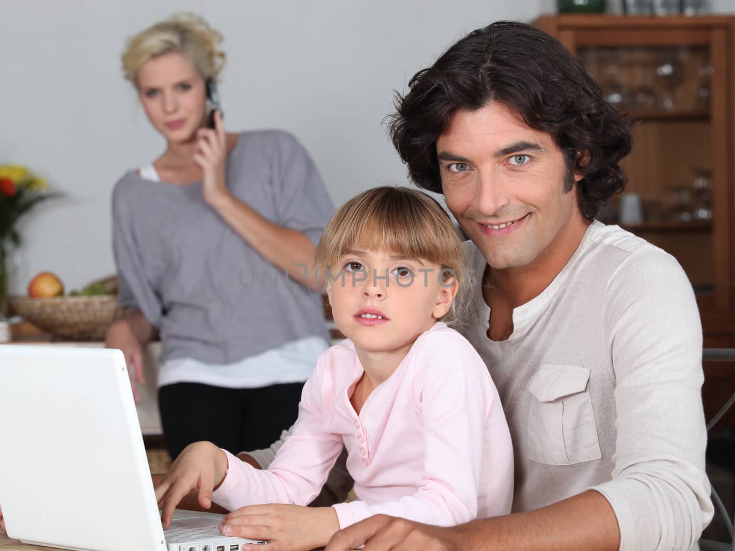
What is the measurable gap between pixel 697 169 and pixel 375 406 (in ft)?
9.33

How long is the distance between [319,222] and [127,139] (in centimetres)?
148

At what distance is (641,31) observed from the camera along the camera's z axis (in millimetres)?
3504

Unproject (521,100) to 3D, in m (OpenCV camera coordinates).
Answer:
(0.22, -0.25, 1.22)

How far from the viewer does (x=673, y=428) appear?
987 mm

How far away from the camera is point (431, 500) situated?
37.4 inches

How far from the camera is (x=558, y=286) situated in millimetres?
1274

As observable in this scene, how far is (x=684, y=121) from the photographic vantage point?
3.58 metres

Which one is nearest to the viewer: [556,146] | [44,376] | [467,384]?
[44,376]

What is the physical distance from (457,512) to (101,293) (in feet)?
6.21

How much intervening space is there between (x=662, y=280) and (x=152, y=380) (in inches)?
68.3

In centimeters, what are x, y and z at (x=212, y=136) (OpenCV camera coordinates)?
(-40, -36, 223)

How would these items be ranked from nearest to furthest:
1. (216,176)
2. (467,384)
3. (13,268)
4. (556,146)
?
(467,384) < (556,146) < (216,176) < (13,268)

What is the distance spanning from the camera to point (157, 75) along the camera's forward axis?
232cm

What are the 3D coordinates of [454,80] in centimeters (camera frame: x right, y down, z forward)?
(13, -28, 125)

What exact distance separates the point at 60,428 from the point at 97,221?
8.95ft

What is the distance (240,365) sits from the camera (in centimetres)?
217

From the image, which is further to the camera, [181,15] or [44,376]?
[181,15]

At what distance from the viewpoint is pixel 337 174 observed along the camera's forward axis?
352cm

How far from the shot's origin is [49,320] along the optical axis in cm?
248

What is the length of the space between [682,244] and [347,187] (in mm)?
1394

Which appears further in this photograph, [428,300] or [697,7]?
[697,7]

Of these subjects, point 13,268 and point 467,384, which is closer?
point 467,384
